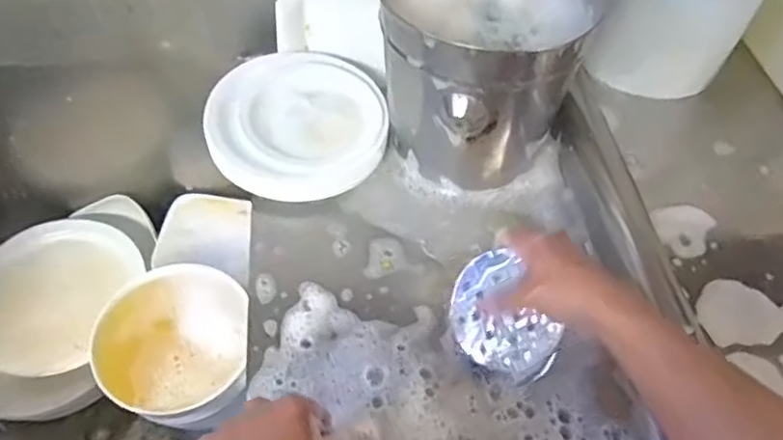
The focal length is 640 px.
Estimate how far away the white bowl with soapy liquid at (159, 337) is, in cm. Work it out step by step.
Edge pixels: (172, 264), (172, 427)
Real size ≈ 19.3 cm
Size in pixels = 427 - 264 = 163 px
Distance from the camera = focal length * real size / size in pixels = 640 * 19.3 / 163 = 75.8 cm
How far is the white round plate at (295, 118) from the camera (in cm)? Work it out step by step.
Edge pixels: (203, 126), (389, 126)
Real size ≈ 19.7 cm
Size in pixels = 389 - 203 = 186 px
Distance from the camera = focal length * real size / size in pixels = 640 * 19.7 / 186 = 67.8 cm
